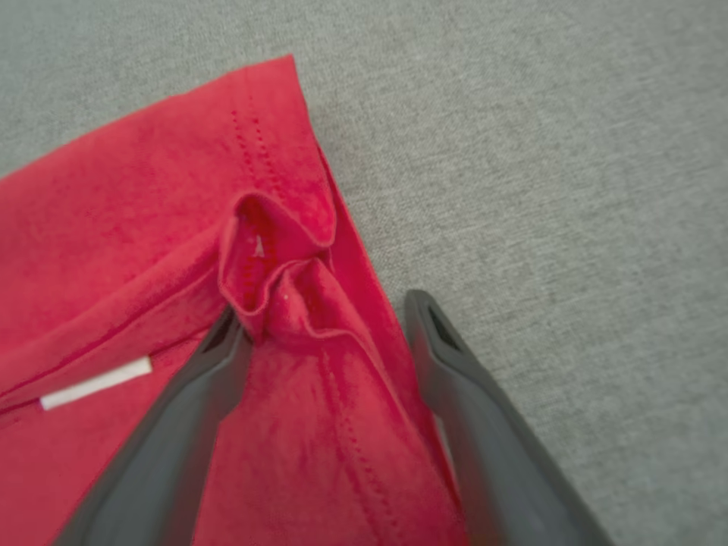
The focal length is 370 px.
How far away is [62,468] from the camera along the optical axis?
0.284 ft

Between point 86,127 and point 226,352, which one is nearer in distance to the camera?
point 226,352

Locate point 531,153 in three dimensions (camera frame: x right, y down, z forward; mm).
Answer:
(48, -35, 114)

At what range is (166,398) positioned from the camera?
0.067 m

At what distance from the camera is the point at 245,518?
0.275ft

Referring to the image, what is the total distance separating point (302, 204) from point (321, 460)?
64mm

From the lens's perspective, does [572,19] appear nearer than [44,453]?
No

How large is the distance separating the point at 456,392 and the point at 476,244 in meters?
0.044

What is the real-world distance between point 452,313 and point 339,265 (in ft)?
0.103

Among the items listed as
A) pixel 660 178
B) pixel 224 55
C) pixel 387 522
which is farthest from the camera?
pixel 224 55

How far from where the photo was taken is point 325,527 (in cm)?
8.3

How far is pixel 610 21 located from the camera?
13.3cm

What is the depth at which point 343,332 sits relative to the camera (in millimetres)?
92

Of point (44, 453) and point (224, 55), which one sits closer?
point (44, 453)

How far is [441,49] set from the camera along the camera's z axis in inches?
5.10

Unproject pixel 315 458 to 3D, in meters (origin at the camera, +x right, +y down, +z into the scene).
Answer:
(-0.011, 0.044, 0.087)

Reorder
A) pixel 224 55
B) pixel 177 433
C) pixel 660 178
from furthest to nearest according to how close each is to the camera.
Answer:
pixel 224 55, pixel 660 178, pixel 177 433

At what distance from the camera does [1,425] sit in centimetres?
8.8

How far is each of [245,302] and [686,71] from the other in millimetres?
153

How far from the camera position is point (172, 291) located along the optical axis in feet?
0.299

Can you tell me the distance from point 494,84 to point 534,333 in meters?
0.079

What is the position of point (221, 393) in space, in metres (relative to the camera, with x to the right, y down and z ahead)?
(-0.030, 0.026, 0.076)

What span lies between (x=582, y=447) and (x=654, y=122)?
96mm
